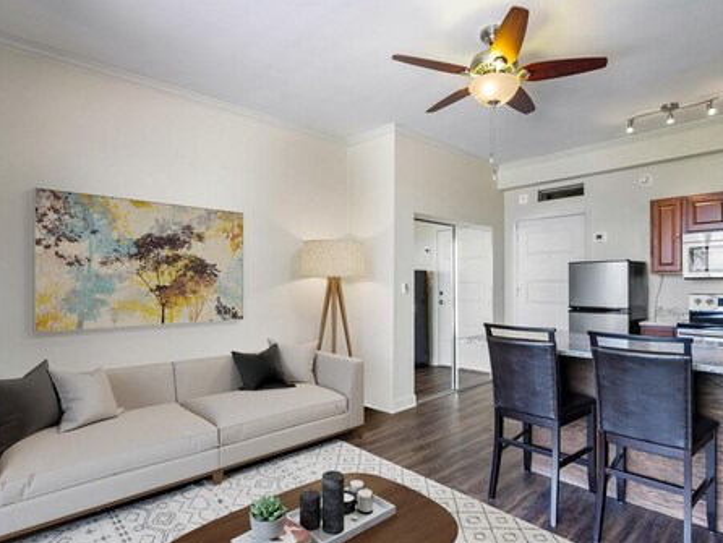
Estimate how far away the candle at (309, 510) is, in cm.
168.8
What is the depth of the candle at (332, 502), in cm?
167.3
